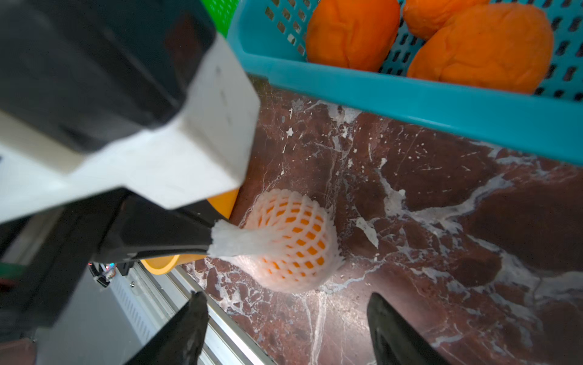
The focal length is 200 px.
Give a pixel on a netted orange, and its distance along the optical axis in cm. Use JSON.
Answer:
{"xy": [293, 243], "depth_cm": 13.5}

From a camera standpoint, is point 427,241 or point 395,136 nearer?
point 427,241

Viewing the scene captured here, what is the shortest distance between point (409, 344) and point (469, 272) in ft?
0.398

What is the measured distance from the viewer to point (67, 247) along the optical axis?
7.0cm

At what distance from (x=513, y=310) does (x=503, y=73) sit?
0.135 m

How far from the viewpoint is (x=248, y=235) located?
0.125 meters

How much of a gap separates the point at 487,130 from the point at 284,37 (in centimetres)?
16.5

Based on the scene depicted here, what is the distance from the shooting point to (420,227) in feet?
0.535

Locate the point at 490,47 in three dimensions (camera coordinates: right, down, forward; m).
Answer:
(0.107, -0.066, 0.107)

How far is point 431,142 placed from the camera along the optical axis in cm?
16.8

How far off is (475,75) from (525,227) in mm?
100

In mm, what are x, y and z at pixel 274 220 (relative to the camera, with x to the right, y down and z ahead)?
(-7, 24, 144)

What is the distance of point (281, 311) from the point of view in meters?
0.212

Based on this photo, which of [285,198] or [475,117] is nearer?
[475,117]

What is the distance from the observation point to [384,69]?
7.61 inches

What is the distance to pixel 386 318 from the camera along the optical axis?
7.7 cm

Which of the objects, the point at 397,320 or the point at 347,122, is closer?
the point at 397,320

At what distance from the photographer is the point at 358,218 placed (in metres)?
0.188
